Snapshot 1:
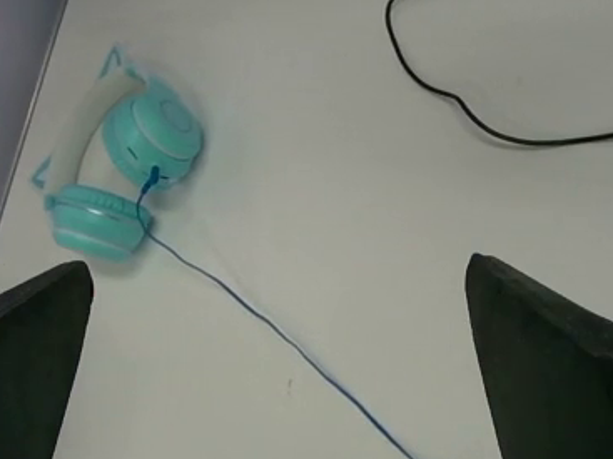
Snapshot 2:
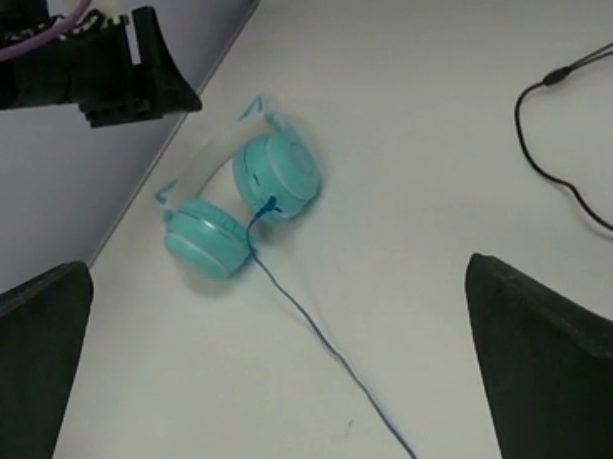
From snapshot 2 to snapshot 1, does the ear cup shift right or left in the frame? Left
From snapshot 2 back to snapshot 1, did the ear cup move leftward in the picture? Yes
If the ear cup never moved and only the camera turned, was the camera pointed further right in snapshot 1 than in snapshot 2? Yes
